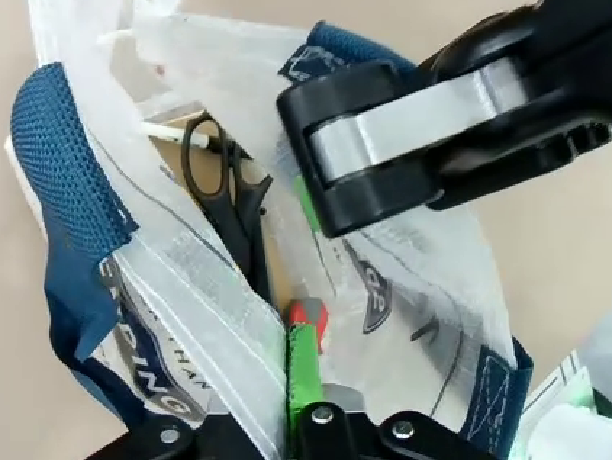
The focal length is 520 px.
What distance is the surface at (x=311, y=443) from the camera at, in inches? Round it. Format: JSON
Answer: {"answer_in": 4}
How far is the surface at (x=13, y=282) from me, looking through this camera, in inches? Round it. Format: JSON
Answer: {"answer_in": 13}
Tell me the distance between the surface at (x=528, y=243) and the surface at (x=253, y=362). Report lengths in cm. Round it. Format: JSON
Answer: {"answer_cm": 50}
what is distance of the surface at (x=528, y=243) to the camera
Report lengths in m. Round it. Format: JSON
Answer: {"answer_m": 0.55}
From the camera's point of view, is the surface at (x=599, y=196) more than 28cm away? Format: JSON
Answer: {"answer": true}
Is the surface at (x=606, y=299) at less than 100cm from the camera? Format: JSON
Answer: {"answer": true}
